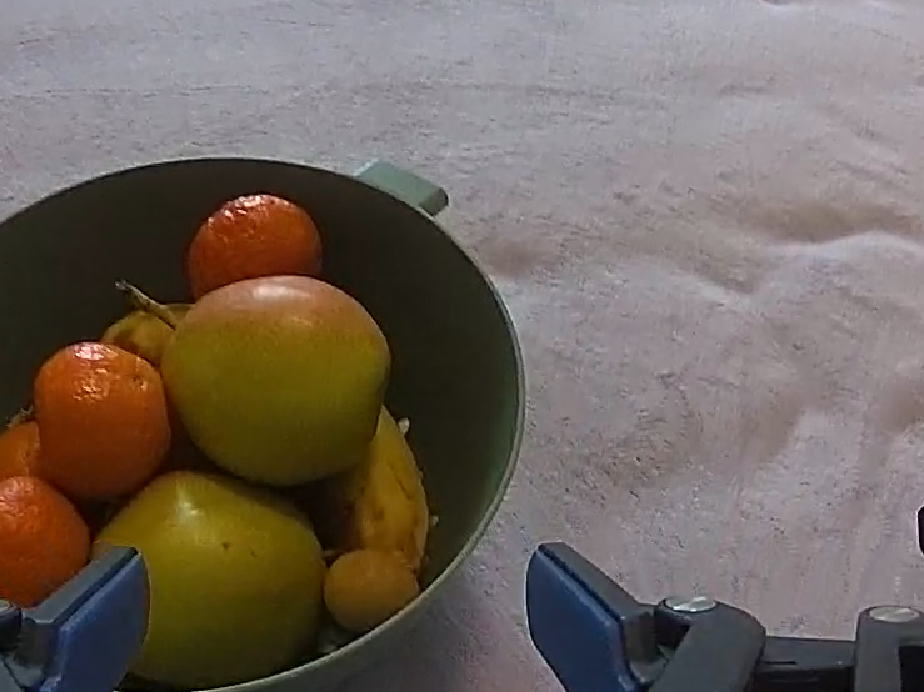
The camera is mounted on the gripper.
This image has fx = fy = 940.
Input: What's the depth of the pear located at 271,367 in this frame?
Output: 10.3 inches
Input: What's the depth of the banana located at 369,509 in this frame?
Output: 11.0 inches
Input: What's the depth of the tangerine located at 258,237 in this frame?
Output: 12.0 inches
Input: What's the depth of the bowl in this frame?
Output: 12.5 inches
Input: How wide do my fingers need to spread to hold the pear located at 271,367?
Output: 2.6 inches
